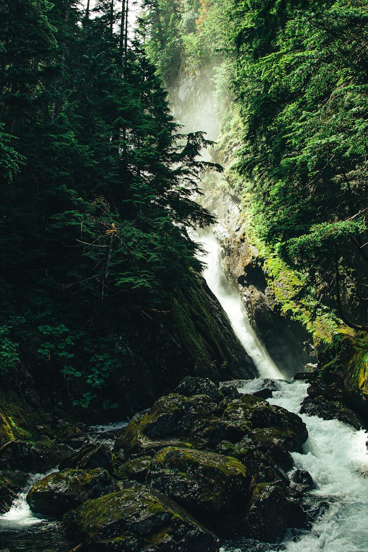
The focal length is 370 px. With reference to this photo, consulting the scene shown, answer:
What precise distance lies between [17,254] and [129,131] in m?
7.86

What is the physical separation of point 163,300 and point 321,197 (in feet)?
23.6

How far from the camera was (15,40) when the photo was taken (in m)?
13.3

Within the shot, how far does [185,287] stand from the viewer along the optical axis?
62.1 feet

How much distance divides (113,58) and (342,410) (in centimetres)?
1874

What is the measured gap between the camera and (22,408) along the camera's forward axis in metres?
10.0

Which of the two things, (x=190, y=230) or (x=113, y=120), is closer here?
(x=113, y=120)

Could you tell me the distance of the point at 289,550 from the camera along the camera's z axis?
6440 millimetres

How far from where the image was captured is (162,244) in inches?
532

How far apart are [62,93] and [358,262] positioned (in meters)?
14.2

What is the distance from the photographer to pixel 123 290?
13062 millimetres

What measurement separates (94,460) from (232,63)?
2273cm

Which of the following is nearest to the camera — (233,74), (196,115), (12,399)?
(12,399)

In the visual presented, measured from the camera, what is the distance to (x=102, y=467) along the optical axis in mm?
8042

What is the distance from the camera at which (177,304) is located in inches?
655

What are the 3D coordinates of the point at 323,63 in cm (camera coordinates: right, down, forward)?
(327, -497, 817)

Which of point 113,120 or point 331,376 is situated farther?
point 113,120

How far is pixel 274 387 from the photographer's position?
1671 cm

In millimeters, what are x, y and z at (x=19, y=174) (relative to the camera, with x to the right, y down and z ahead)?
(-6185, -3893, 14439)

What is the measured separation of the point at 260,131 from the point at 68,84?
13.1 metres

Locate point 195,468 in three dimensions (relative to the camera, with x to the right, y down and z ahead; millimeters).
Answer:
(234, 3581, 7197)

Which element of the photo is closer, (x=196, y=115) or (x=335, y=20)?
(x=335, y=20)

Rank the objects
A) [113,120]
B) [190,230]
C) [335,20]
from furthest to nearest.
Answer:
[190,230] → [113,120] → [335,20]
